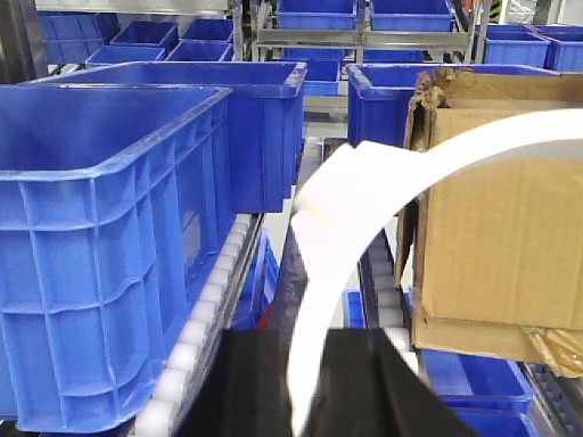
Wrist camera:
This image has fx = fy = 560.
Behind the large open blue plastic tub near <74, 214>, at a greater camera distance, sits the spot at pixel <237, 128>, by 403 millimetres.
The torn brown cardboard box near <530, 225> has a depth from the camera of 393 millimetres.
Along the camera's viewing axis, the spot at pixel <315, 371> is 97 millimetres out.
Comparing the spot at pixel <29, 112> with the spot at pixel <576, 326>, the object at greater depth is the spot at pixel <29, 112>.
Measured from the camera, the spot at pixel <257, 368> is 96 millimetres away.
